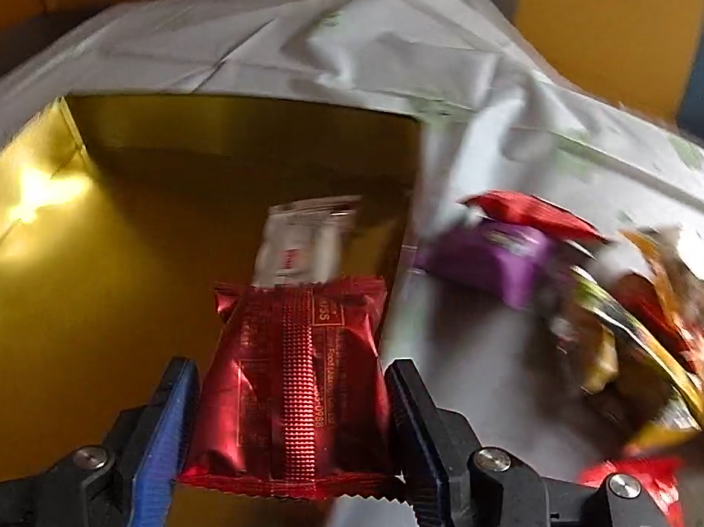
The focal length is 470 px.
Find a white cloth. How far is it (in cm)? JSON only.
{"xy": [328, 22], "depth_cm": 42.2}
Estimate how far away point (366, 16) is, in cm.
43.1
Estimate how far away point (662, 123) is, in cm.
63.3
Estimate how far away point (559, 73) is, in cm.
75.0
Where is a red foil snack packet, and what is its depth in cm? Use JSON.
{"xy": [294, 403], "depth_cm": 9.8}
